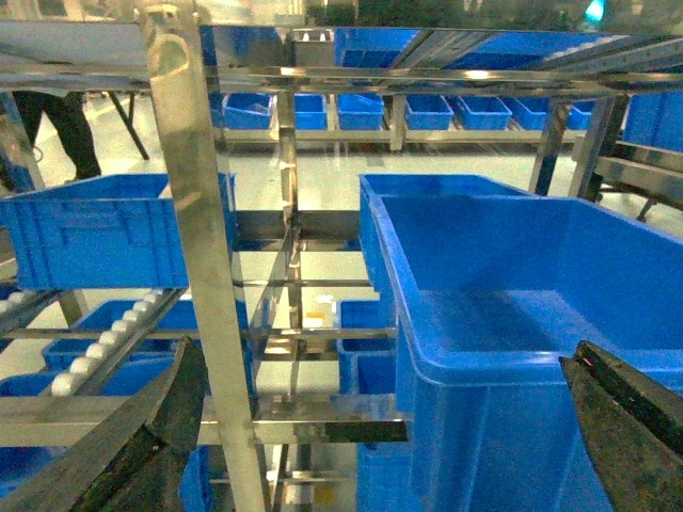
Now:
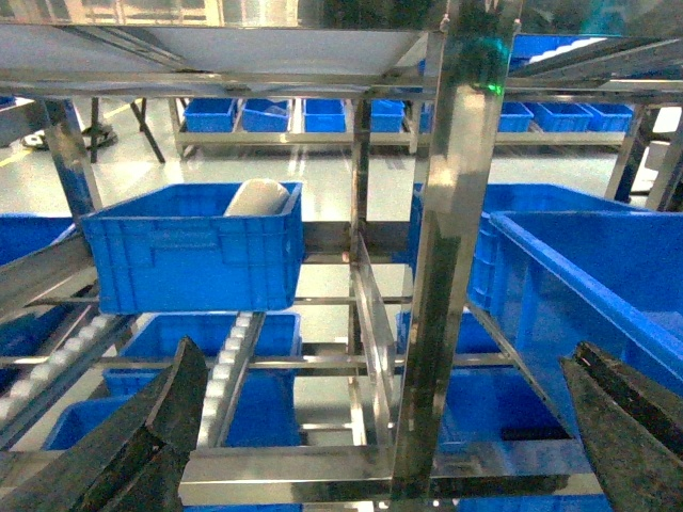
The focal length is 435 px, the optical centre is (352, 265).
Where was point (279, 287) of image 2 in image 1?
[182, 265]
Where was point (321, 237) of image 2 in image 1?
[258, 225]
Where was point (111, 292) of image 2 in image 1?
[27, 270]
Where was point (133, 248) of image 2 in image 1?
[45, 228]
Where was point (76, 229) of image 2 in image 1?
hidden
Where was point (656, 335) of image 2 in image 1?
[404, 285]
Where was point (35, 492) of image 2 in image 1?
on the gripper
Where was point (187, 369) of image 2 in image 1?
on the gripper
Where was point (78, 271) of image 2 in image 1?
hidden
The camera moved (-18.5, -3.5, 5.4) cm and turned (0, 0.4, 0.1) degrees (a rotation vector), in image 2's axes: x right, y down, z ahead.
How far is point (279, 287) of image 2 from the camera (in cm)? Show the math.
Match in image 1: (182, 265)
Lens distortion: small
With the camera's turn undone = (182, 265) rotated by (0, -0.4, -0.1) degrees = (178, 265)
Disparity in x = 178 - 279 = -101 px
Pixels from centre = 178 - 352 = -174 px
Depth = (focal length * move right - pixels from centre * move ahead) / disparity = (435 * (-18.5) - (-174) * 5.4) / (-101) = (-8047.5 - (-939.6)) / (-101) = -7107.9 / (-101) = 70.4 cm
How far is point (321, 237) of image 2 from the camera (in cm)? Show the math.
Match in image 1: (258, 225)
Lens distortion: small
With the camera's turn undone = (258, 225) rotated by (0, -0.4, -0.1) degrees = (255, 225)
Disparity in x = 255 - 321 = -66 px
Pixels from centre = 255 - 352 = -97 px
Depth = (focal length * move right - pixels from centre * move ahead) / disparity = (435 * (-18.5) - (-97) * 5.4) / (-66) = (-8047.5 - (-523.8)) / (-66) = -7523.7 / (-66) = 114.0 cm
